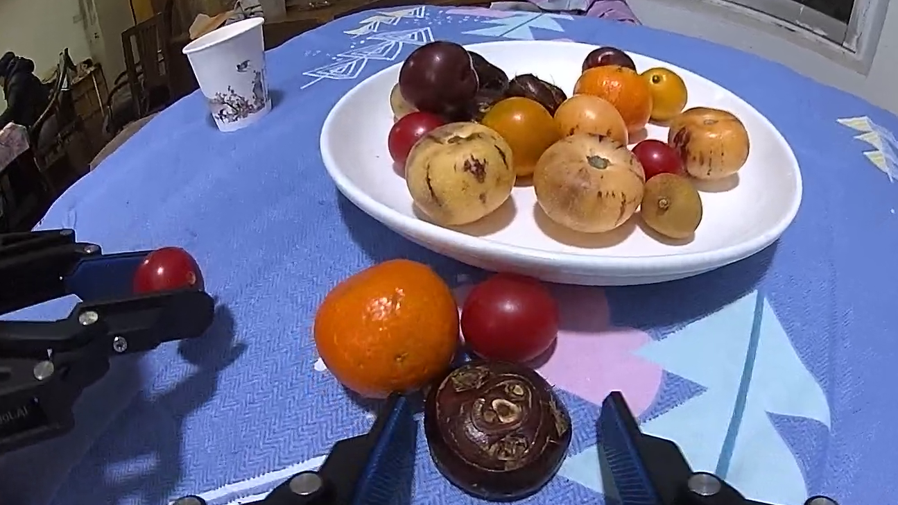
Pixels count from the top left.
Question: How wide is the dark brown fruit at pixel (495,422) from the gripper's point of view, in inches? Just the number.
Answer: 1.5

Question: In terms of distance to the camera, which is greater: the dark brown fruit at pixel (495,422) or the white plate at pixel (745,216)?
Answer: white plate

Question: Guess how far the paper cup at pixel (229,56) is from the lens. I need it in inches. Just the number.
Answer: 9.3

